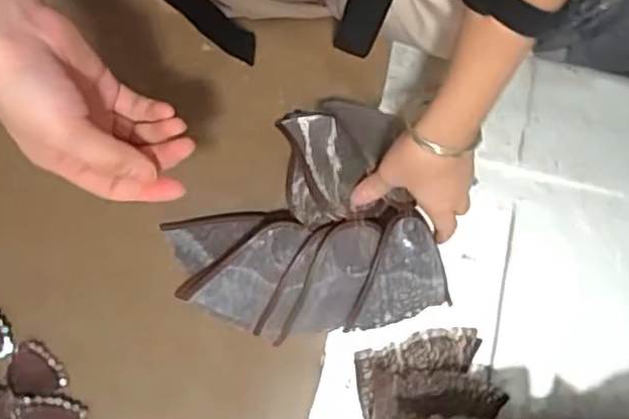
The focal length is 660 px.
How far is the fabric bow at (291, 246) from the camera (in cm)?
59.8
